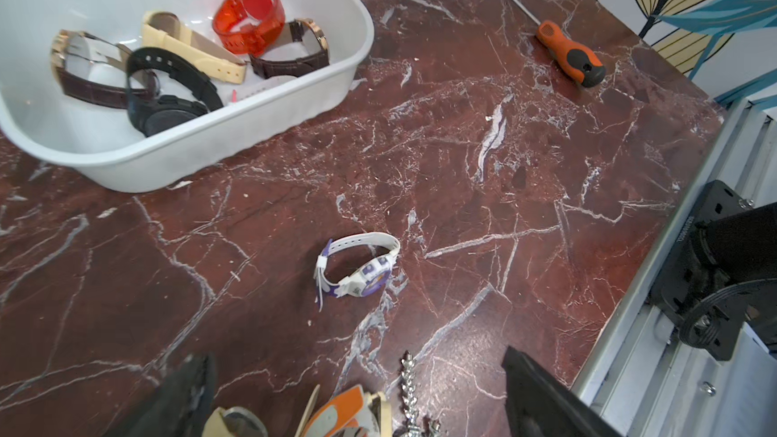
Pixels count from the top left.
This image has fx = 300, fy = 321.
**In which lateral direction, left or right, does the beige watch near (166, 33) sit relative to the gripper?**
left

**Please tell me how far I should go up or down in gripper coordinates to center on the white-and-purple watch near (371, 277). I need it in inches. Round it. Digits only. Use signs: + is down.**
2

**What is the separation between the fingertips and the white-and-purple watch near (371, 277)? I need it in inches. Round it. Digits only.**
4

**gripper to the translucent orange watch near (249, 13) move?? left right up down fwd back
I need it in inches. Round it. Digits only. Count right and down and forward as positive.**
[-4, -4, 10]

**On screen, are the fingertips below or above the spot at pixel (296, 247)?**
below

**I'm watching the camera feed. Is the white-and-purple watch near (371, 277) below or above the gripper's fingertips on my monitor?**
above

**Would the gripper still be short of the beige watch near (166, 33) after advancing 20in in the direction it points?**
no

